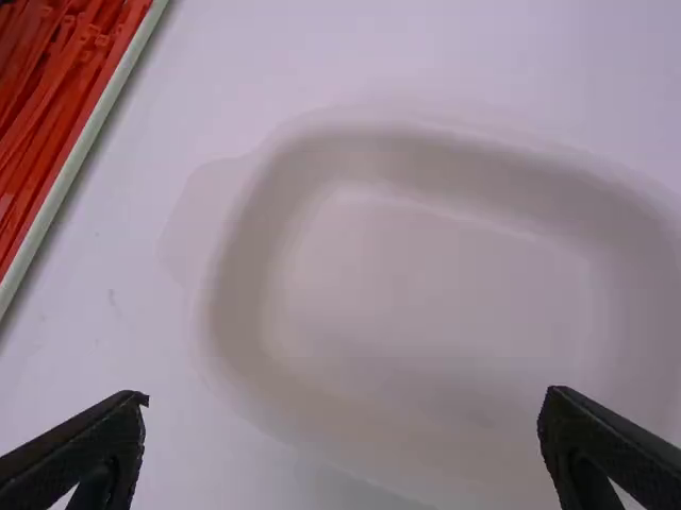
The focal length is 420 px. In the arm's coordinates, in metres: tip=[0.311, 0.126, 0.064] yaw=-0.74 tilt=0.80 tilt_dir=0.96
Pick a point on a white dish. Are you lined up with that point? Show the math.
White dish: pixel (426, 139)
Where the gripper would land, going straight down: (374, 409)
Gap right in the picture ≈ 0.030 m
Gap up in the picture ≈ 0.115 m
Picture right, in the arm's axes = (cos(yaw), sin(yaw)) = (cos(-0.74), sin(-0.74)) = (0.738, -0.674)
Picture up, in the arm's axes = (-sin(yaw), cos(yaw)) = (0.674, 0.738)
Move = gap right · picture right + gap up · picture up = 0.030 · (0.738, -0.674) + 0.115 · (0.674, 0.738) = (0.100, 0.065) m
Goal = tip + move = (0.311, 0.126) + (0.100, 0.065) = (0.411, 0.191) m
Distance to move = √(0.100² + 0.065²) = 0.119 m
Lined up (within 0.02 m)? 0.119 ≥ 0.02, so no
